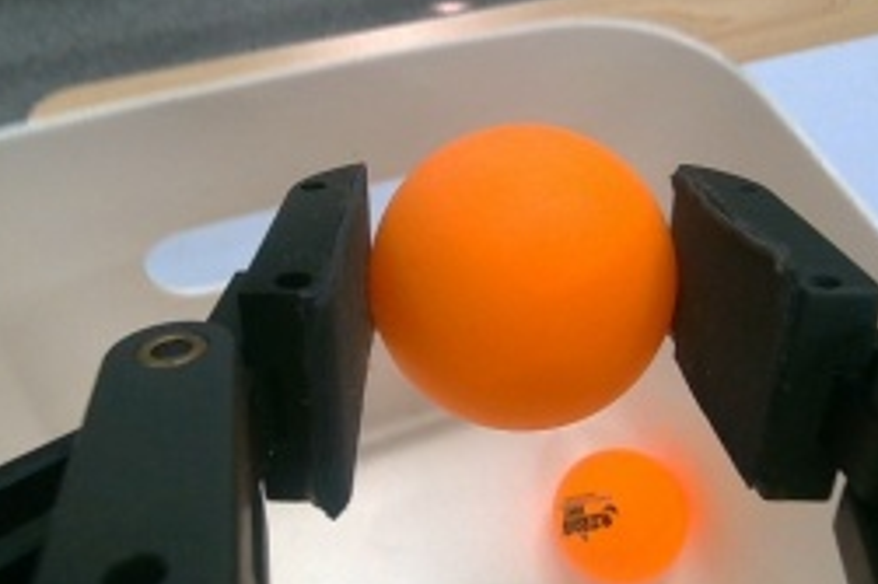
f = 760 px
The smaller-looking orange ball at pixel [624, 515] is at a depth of 22 cm.
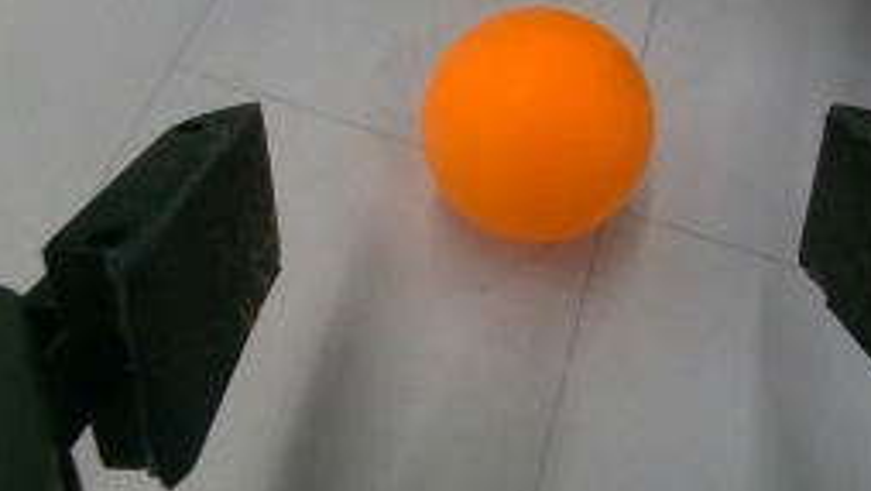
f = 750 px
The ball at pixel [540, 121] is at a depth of 11 cm.
